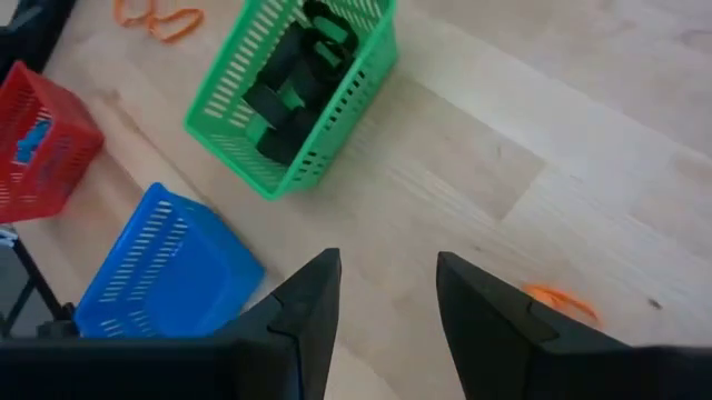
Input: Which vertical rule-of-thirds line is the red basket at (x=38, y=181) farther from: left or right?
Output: Right.
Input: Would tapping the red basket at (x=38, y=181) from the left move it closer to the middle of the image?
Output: Yes.
